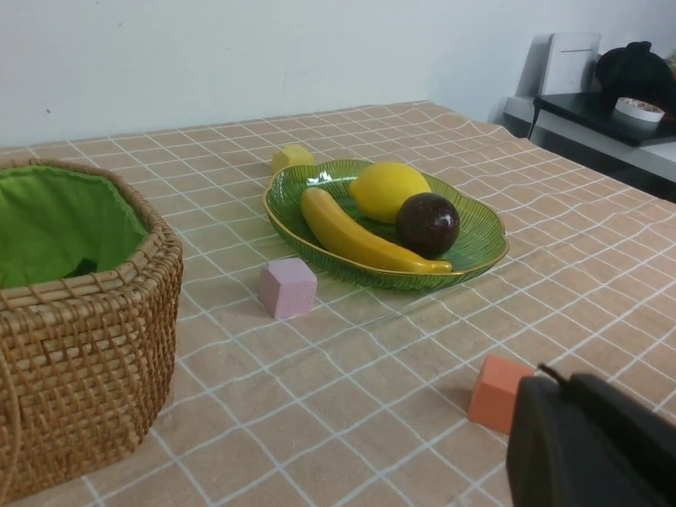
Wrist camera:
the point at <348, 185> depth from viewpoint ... 28 inches
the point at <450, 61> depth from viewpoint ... 49 inches
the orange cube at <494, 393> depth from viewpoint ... 17 inches
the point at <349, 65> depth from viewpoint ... 42 inches
